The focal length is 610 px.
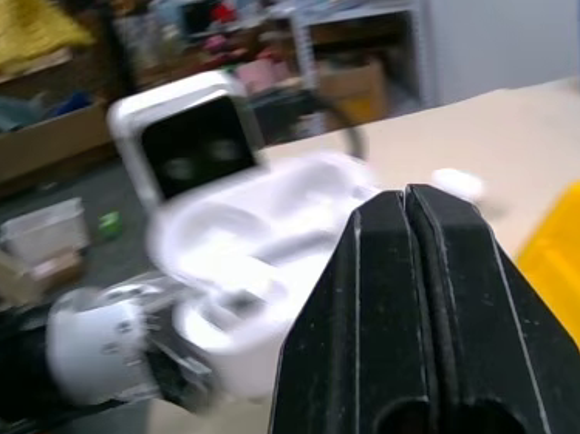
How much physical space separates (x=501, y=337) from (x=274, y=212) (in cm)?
9.7

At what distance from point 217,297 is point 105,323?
0.175 m

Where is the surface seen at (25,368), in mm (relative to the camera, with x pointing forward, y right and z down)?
(306, -123, 71)

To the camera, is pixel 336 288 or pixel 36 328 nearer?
pixel 336 288

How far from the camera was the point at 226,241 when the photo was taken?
0.152 m

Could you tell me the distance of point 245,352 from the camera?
148 mm

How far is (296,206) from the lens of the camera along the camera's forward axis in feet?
0.505

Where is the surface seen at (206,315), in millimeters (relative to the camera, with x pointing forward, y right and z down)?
(148, -19, 23)

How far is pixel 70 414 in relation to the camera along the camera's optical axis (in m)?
0.321

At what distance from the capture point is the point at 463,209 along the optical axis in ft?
0.260

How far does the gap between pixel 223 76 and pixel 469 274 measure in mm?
184

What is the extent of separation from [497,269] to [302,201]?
0.088 m

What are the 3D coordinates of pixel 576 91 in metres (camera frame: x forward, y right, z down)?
(0.718, 0.358, -0.157)

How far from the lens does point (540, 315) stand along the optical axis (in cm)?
6.4

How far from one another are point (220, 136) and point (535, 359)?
0.184 m

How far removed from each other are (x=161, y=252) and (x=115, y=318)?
165 mm

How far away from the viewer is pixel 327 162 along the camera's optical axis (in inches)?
6.12

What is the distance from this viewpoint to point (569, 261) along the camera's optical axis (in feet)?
1.220

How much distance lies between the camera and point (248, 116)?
23.3cm

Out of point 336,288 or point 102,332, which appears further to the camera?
point 102,332
